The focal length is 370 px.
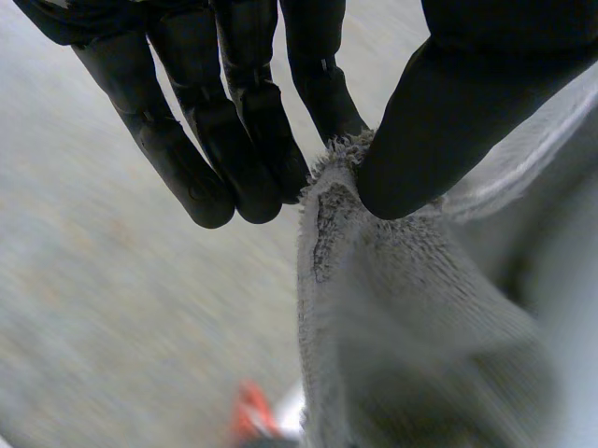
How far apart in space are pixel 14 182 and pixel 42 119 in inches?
4.00

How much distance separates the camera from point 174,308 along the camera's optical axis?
1.977 feet

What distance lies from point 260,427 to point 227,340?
14.7 centimetres

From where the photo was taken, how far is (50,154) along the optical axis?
0.55 meters

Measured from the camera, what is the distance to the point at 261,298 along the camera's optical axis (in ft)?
2.11

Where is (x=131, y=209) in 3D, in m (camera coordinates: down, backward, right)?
(-0.028, -0.583, -0.269)

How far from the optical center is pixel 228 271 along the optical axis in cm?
62.7

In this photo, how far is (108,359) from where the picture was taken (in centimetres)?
57.5

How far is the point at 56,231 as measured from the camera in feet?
1.81

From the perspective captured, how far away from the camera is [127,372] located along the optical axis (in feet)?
1.92

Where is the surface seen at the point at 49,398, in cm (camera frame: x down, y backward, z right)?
(26.1, -55.4, -38.1)

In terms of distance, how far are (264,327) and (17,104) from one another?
1.691ft

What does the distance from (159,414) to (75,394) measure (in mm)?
132

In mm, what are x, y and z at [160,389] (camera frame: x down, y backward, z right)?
(268, -599, -229)

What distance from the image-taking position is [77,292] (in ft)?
1.84

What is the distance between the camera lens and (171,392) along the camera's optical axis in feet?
1.98

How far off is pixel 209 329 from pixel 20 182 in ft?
1.19

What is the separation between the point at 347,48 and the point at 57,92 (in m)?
0.48
